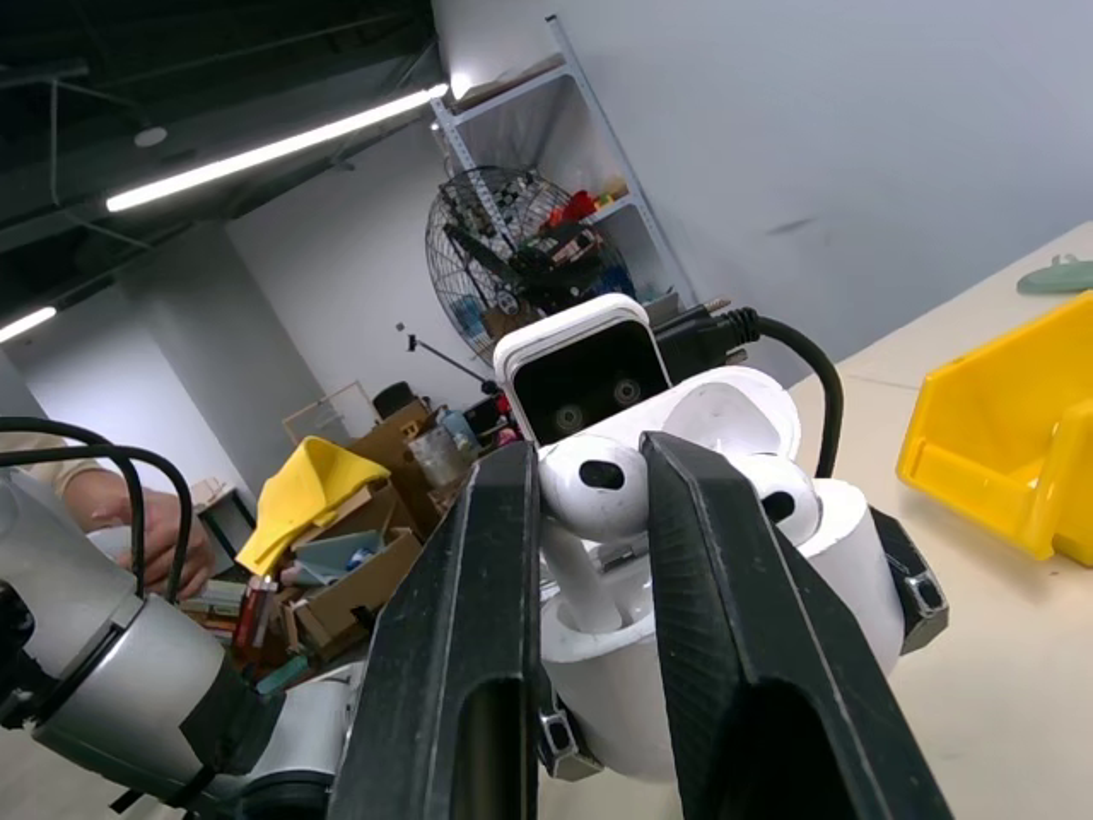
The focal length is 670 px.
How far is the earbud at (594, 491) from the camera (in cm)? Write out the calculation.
Real size ≈ 1.6 cm
Edges: (594, 436), (594, 540)
Size in the image = 540 − 436 = 104 px
Distance from the camera = focal length × real size / size in the image = 670 × 1.6 / 104 = 10.3 cm
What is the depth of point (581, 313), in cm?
19.6
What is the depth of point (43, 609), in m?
0.24
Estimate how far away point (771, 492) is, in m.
0.11
